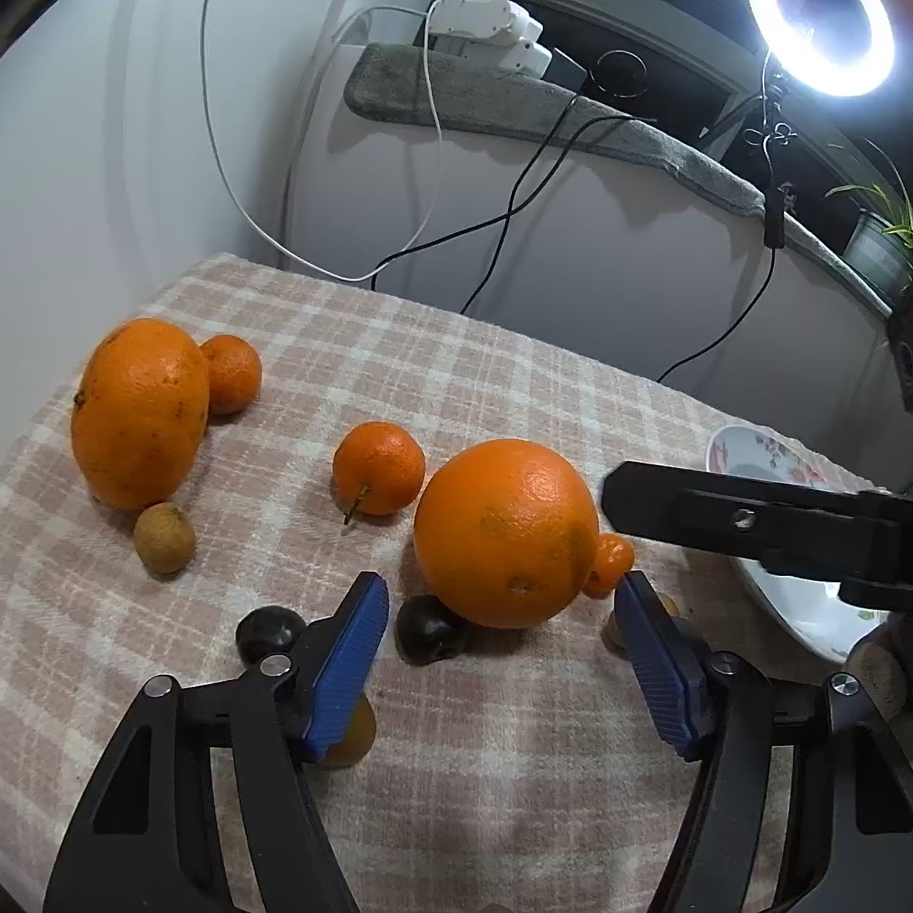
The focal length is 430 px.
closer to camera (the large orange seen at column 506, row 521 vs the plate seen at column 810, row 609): the large orange
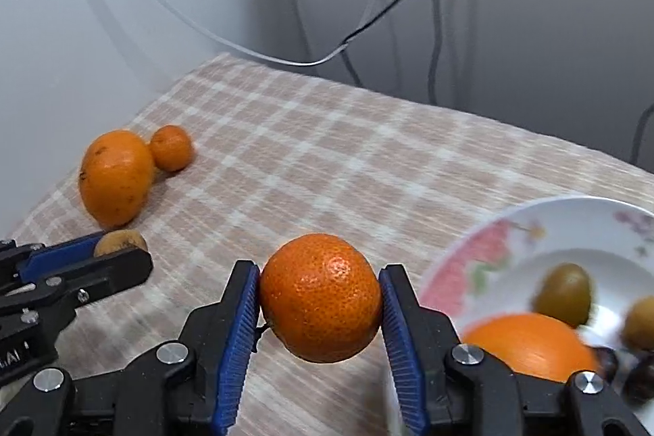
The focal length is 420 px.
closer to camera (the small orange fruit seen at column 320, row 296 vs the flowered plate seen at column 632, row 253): the small orange fruit
